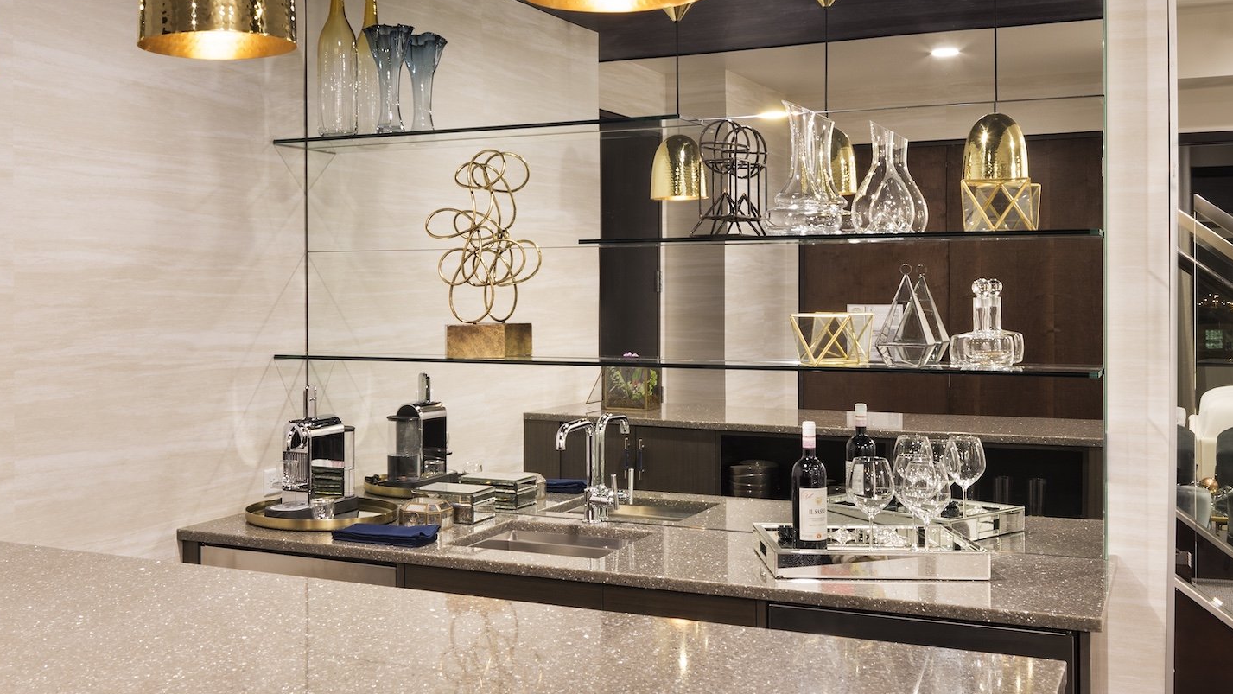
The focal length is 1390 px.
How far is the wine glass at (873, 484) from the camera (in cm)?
310.0
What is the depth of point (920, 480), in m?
3.012
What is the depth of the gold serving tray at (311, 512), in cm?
341.8
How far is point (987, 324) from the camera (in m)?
2.953
